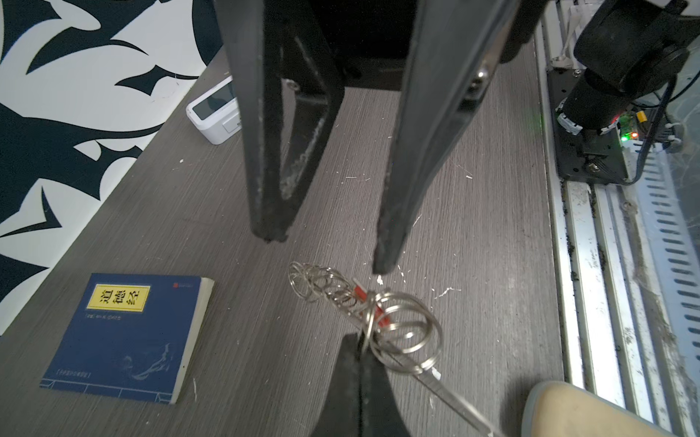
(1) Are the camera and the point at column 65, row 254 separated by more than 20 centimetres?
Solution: yes
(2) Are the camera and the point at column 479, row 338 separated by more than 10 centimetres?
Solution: yes
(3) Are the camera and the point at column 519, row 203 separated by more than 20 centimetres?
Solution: yes
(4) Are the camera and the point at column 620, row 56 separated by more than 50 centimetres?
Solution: no
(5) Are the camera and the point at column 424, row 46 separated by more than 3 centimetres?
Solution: yes
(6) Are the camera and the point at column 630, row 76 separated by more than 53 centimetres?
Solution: no
